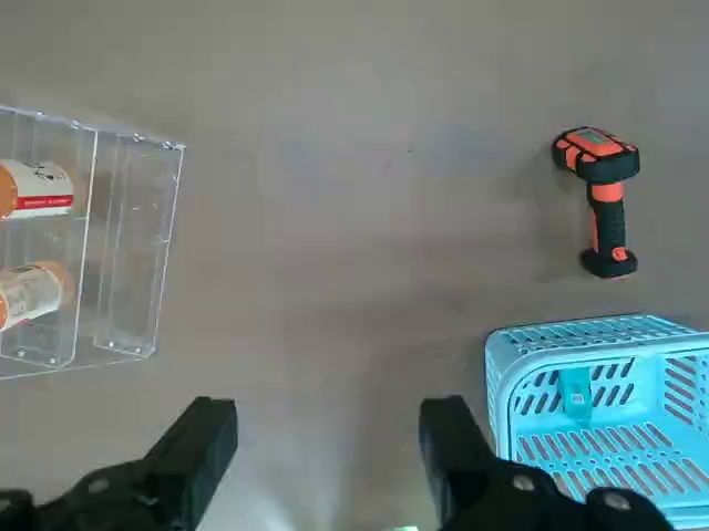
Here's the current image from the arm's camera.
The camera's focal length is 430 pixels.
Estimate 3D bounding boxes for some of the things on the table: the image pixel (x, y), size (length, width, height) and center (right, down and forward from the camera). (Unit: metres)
orange black handheld scanner: [600, 158], [0.188, 0.065, 0.091], [0.315, -0.084, 0.548] m

